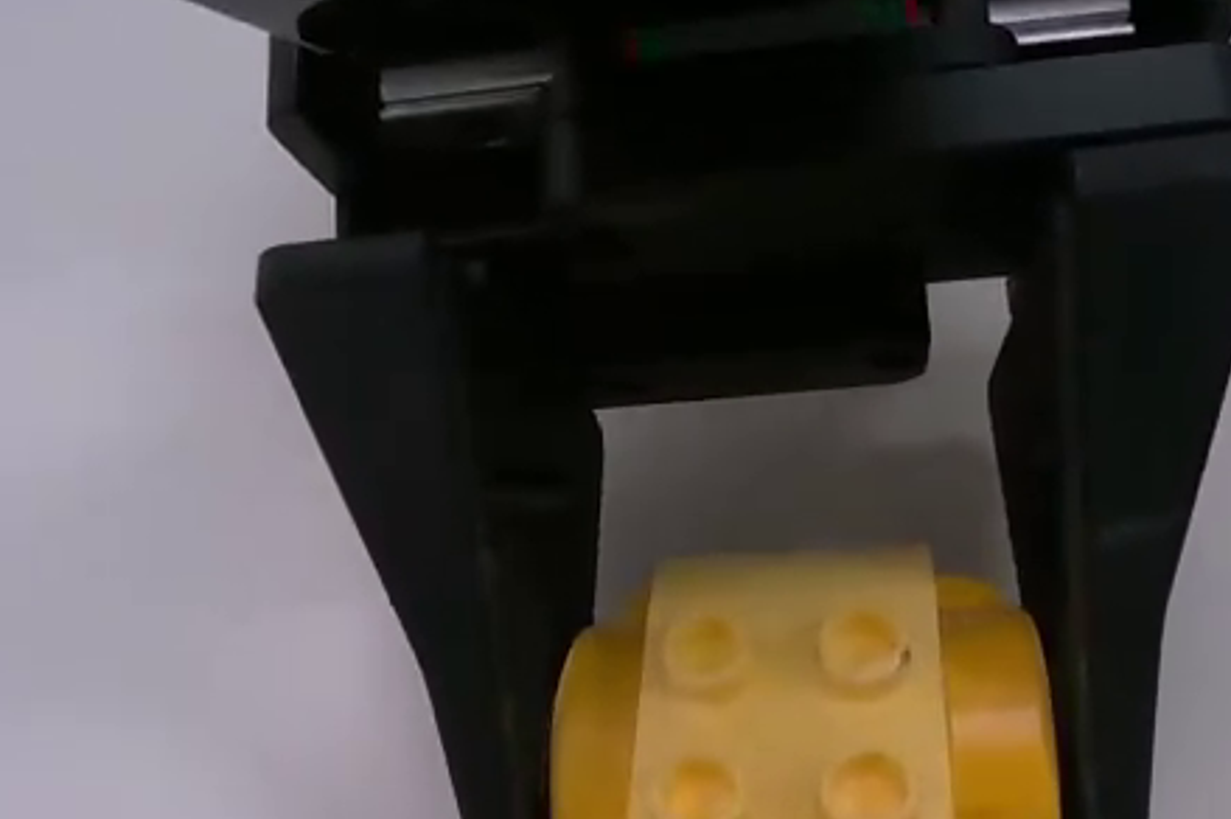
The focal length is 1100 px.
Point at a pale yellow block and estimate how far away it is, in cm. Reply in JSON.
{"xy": [789, 767], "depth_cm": 10.0}
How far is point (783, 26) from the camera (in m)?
0.104
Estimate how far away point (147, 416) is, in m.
0.211
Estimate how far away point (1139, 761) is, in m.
0.112
